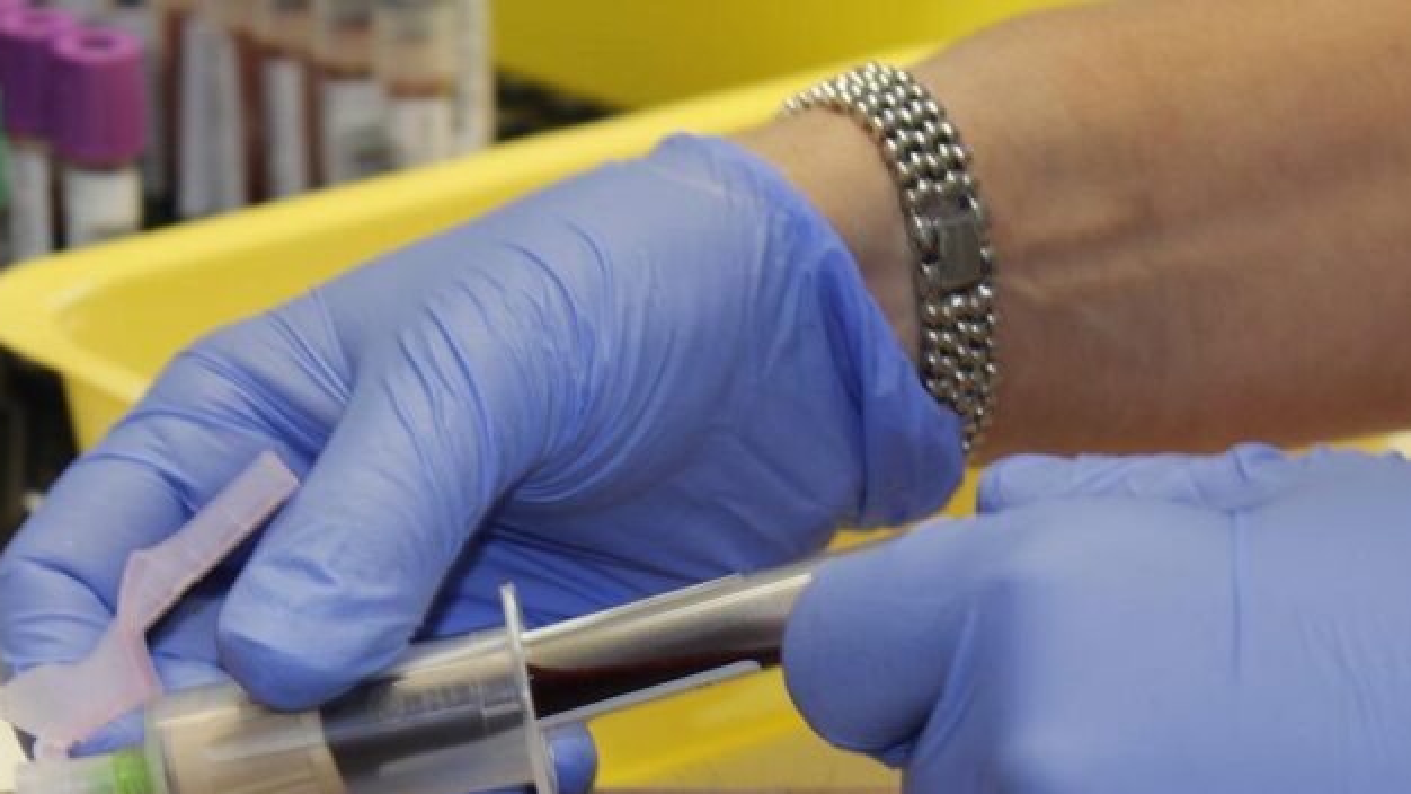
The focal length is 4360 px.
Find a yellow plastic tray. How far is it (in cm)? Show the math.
Location: (327, 235)
Endpoints: (170, 228), (882, 777)
Span in the image = √((882 - 170)² + (777 - 228)²) = 899 px
Actual span ≈ 15.5 cm
Distance = focal length × actual span / span in the image = 4360 × 15.5 / 899 = 75.2 cm
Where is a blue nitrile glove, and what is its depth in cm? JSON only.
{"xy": [506, 438], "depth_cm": 59.7}
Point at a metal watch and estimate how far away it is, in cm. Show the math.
Location: (934, 231)
Endpoints: (877, 66), (983, 436)
Span in the image = √((983 - 877)² + (436 - 66)²) = 385 px
Actual span ≈ 5.9 cm
Distance = focal length × actual span / span in the image = 4360 × 5.9 / 385 = 66.8 cm
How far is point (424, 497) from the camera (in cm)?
57.8
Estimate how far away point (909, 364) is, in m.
0.65
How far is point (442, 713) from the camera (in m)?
0.56
